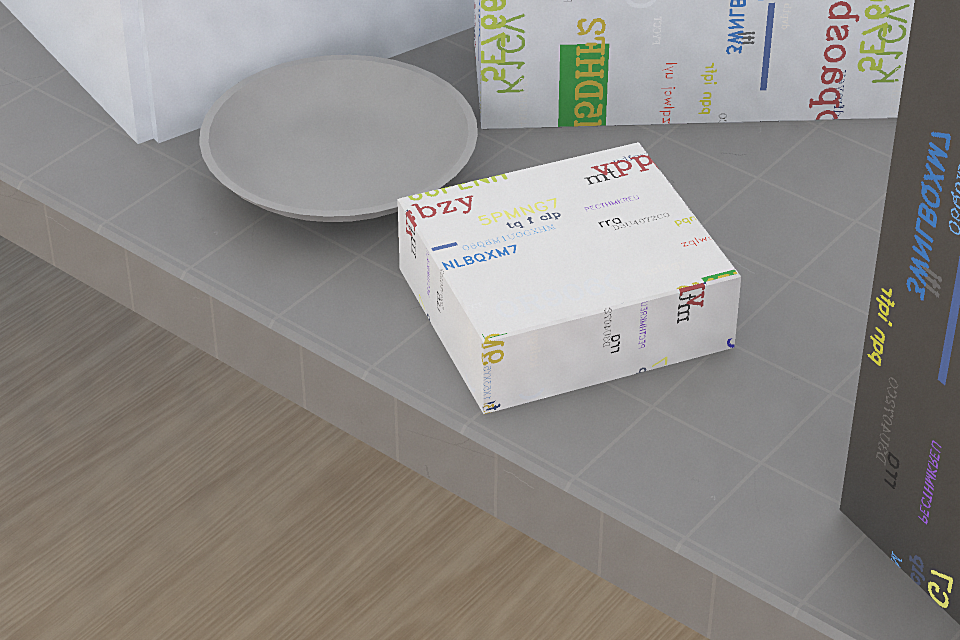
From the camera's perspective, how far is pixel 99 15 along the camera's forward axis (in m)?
0.72

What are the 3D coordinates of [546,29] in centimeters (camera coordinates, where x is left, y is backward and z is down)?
(-2.2, -72.1, -9.5)

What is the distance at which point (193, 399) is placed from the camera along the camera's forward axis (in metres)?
1.55

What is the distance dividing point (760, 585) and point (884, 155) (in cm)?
20.4

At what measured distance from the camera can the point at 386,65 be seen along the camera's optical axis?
748mm

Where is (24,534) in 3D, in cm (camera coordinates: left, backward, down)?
(30.0, -145.0, 14.1)

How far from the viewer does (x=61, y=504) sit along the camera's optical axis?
147.1 cm

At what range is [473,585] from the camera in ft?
4.64

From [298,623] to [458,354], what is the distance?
2.535ft

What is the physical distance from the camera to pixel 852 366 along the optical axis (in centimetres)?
65.4

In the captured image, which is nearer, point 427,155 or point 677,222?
point 677,222

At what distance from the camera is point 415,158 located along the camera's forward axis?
0.73m

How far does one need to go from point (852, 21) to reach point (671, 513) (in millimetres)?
204

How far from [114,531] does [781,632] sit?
0.93m

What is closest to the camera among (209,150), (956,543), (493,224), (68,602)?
(956,543)

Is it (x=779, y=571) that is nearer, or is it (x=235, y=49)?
(x=779, y=571)

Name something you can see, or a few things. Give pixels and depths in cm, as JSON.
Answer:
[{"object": "box", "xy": [566, 276], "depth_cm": 64.0}]

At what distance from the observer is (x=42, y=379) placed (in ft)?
5.14
